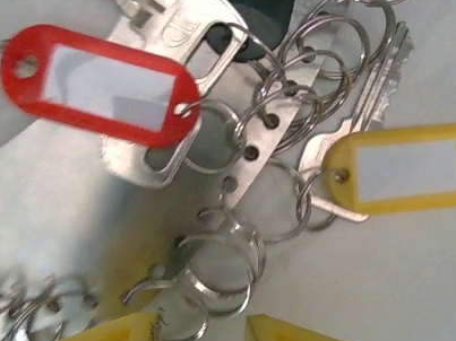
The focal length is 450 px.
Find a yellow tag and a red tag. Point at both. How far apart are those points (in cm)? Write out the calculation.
Yellow tag: at (415, 168), depth ≈ 12.0 cm
Red tag: at (100, 82), depth ≈ 10.8 cm
Offset across the image ≈ 8.5 cm
Depth offset = 12.0 - 10.8 = 1.2 cm
Straight-line distance = sqrt(offset across the image^2 + depth offset^2) = sqrt(8.5^2 + 1.2^2) = 8.6 cm
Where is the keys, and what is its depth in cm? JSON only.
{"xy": [165, 31], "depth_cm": 11.0}
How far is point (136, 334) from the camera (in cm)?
8.0
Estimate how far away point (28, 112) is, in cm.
10.9
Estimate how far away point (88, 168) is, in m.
0.116
